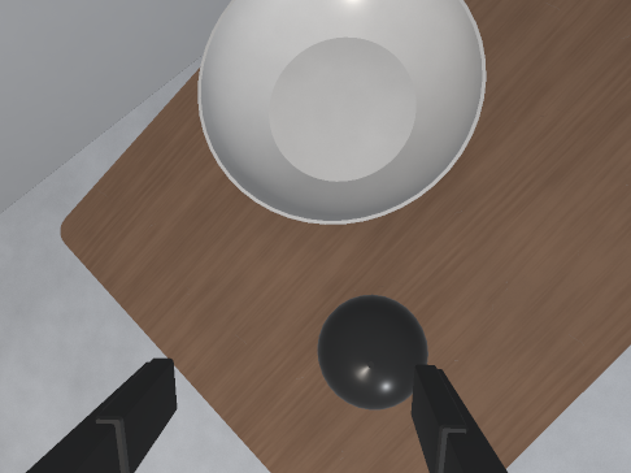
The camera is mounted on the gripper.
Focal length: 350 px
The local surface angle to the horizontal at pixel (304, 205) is 48°.
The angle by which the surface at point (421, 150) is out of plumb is 55°.
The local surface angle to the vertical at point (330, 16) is 55°.
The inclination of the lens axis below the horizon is 79°.
